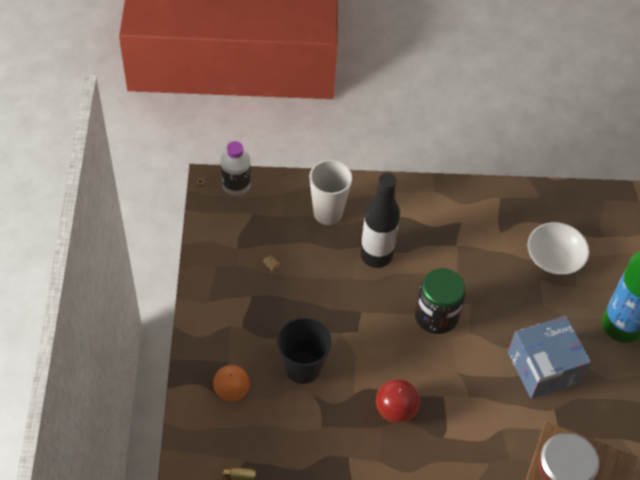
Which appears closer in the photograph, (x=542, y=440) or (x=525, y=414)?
(x=542, y=440)

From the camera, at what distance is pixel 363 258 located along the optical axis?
7.009ft

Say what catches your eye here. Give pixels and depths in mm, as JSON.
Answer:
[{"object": "bottle", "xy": [381, 224], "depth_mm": 2020}, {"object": "plug", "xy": [239, 474], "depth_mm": 1893}]

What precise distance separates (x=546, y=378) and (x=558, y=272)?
0.255 metres

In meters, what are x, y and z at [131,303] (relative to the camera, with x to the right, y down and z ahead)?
(-0.418, 0.141, 2.616)

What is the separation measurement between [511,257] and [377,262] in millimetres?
251

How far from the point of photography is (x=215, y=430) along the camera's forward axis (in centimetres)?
195.3

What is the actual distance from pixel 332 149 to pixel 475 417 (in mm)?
1285

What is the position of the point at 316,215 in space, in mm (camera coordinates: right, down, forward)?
(-6, -45, 2175)

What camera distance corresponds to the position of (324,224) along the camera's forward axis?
86.01 inches

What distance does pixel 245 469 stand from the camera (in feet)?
6.230

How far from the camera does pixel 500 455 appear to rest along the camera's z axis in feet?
6.390

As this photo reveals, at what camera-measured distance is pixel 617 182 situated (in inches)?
89.11

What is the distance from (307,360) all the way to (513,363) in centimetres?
35.7

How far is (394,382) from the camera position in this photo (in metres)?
1.945

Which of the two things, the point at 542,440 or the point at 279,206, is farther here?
the point at 279,206

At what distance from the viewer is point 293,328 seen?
1978 millimetres

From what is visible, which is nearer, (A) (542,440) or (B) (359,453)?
(A) (542,440)
